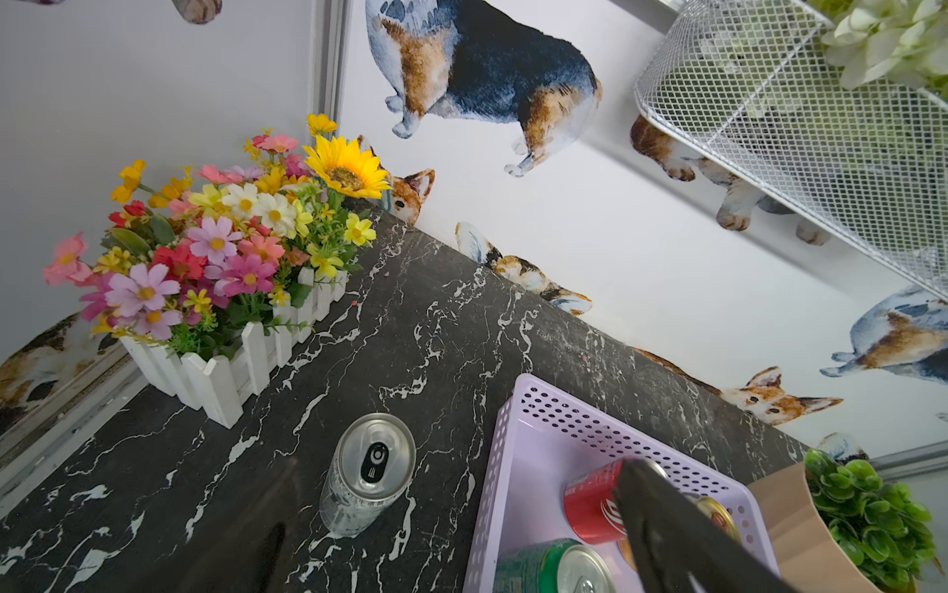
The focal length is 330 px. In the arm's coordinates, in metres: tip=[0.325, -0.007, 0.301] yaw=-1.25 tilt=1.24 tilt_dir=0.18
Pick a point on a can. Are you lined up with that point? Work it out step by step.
Can: at (367, 477)
Where the gripper would land if lowered vertically: (340, 569)
Error right in the picture: about -0.008 m (as if seen from straight overhead; perspective puts the point's pixel right of the landing spot)
Error up in the picture: about 0.035 m
Picture right, in the arm's axes = (cos(yaw), sin(yaw)) = (cos(-1.25), sin(-1.25)) = (0.315, -0.949)
Picture up, in the arm's axes = (-sin(yaw), cos(yaw)) = (0.949, 0.315)
Move = error right * picture right + error up * picture up = -0.008 * (0.315, -0.949) + 0.035 * (0.949, 0.315) = (0.031, 0.019) m
Target = tip + move = (0.325, -0.007) + (0.031, 0.019) = (0.356, 0.012) m
Distance to move = sqrt(0.031^2 + 0.019^2) = 0.036 m
Lined up (within 0.02 m)? 0.036 >= 0.02, so no
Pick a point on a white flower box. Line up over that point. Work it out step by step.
White flower box: at (230, 374)
Where the gripper would land if lowered vertically: (340, 569)
Error right in the picture: about -0.128 m
Error up in the picture: about 0.112 m
Picture right, in the arm's axes = (cos(yaw), sin(yaw)) = (cos(-1.25), sin(-1.25)) = (0.315, -0.949)
Picture up, in the arm's axes = (-sin(yaw), cos(yaw)) = (0.949, 0.315)
Move = error right * picture right + error up * picture up = -0.128 * (0.315, -0.949) + 0.112 * (0.949, 0.315) = (0.066, 0.157) m
Target = tip + move = (0.325, -0.007) + (0.066, 0.157) = (0.391, 0.150) m
Distance to move = sqrt(0.066^2 + 0.157^2) = 0.170 m
Lined up before moving (within 0.02 m)? 0.170 >= 0.02, so no
